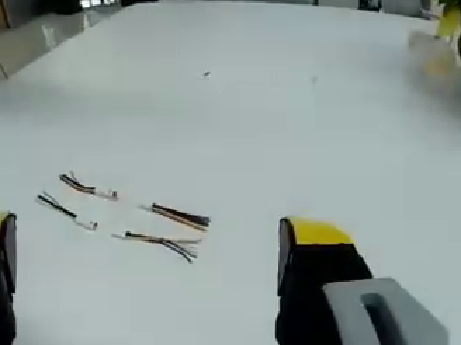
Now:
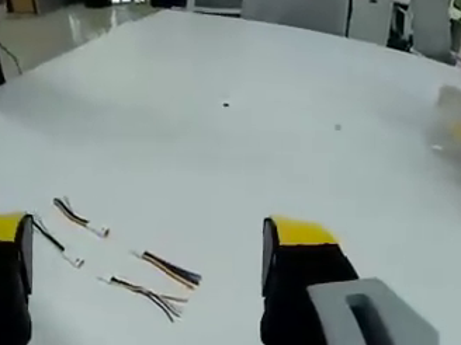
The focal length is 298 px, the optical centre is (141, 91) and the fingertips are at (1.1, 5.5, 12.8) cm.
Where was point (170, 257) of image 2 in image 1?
[177, 206]
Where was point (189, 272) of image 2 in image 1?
[197, 216]
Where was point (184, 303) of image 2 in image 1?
[198, 244]
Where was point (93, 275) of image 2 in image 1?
[107, 233]
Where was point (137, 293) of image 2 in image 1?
[150, 243]
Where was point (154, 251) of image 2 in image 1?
[161, 203]
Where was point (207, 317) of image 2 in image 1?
[221, 257]
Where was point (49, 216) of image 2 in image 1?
[58, 191]
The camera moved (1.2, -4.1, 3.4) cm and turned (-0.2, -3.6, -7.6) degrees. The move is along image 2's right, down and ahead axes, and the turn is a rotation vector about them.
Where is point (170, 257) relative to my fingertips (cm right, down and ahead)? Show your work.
Same point in image 1: (177, 206)
Lens distortion: too large to triangulate
Depth by eye ≈ 27.4 cm
Right of the camera ≈ 3.0 cm
Down from the camera ≈ 17.3 cm
From the fingertips = (right, down, depth) - fingertips = (3.0, 17.3, 27.4) - (1.1, 5.5, 12.8) = (1.9, 11.8, 14.6) cm
Between the fingers? no
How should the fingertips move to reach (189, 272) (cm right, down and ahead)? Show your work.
Same point in image 1: (197, 216)
Lens distortion: too large to triangulate
Depth by eye ≈ 25.5 cm
Right of the camera ≈ 4.7 cm
Down from the camera ≈ 18.2 cm
From the fingertips = (right, down, depth) - fingertips = (4.7, 18.2, 25.5) - (1.1, 5.5, 12.8) = (3.6, 12.7, 12.7) cm
Between the fingers? no
